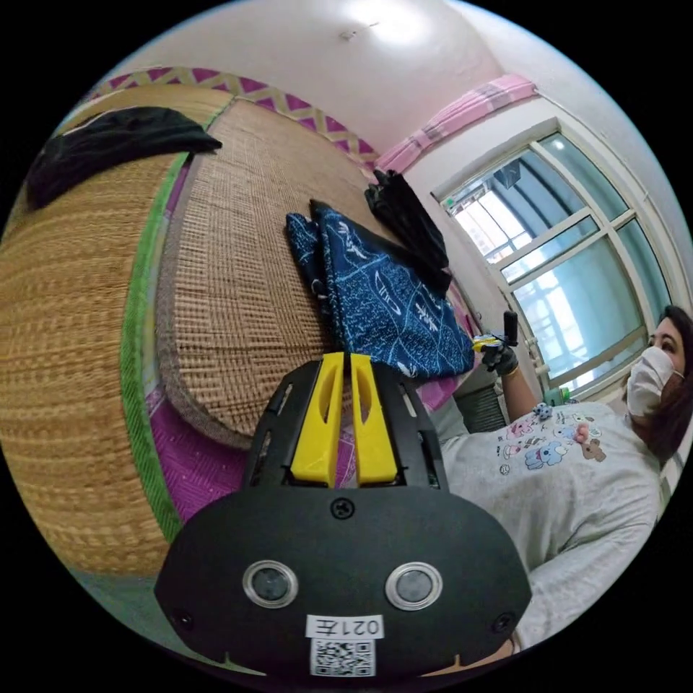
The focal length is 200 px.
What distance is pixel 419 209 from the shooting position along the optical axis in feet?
2.319

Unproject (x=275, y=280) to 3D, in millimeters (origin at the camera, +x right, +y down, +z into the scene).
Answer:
(-104, -102, 263)

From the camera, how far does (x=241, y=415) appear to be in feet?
0.531

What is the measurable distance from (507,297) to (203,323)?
2045 millimetres

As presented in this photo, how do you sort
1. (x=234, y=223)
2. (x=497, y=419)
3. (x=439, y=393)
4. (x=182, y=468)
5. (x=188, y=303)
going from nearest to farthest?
(x=182, y=468) < (x=188, y=303) < (x=234, y=223) < (x=439, y=393) < (x=497, y=419)

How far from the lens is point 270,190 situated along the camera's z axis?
33.9cm

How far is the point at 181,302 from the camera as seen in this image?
0.156 meters

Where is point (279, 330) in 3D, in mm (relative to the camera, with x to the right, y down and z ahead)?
(-84, -28, 234)

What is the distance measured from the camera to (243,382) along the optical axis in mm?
176

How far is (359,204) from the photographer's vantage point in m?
0.696

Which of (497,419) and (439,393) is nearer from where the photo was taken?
(439,393)

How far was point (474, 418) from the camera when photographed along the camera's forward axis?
153.7cm

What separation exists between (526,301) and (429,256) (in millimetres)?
1354

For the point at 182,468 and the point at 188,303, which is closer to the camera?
the point at 182,468

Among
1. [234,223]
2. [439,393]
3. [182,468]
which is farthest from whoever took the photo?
[439,393]

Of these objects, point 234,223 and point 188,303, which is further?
point 234,223

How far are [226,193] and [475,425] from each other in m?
2.055

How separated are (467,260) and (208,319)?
1968 mm

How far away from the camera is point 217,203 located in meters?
0.230

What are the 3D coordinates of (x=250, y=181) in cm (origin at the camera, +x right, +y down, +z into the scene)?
(-20.8, -35.8, 30.2)

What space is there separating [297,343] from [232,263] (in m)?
0.137

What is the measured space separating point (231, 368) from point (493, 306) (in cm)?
190.9

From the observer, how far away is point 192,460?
0.128m
